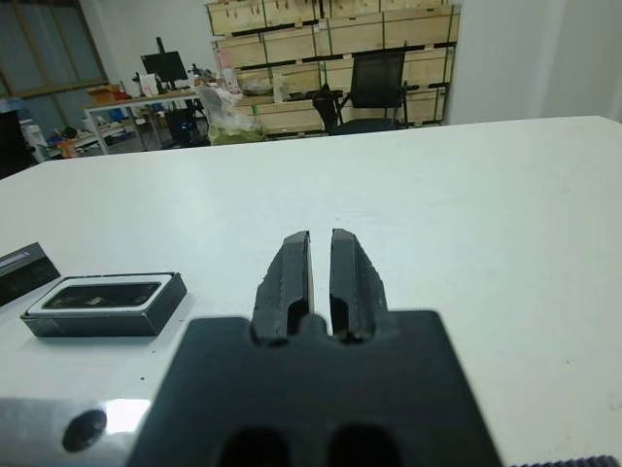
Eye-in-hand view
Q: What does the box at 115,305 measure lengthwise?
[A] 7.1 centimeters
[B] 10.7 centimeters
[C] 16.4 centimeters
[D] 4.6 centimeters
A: B
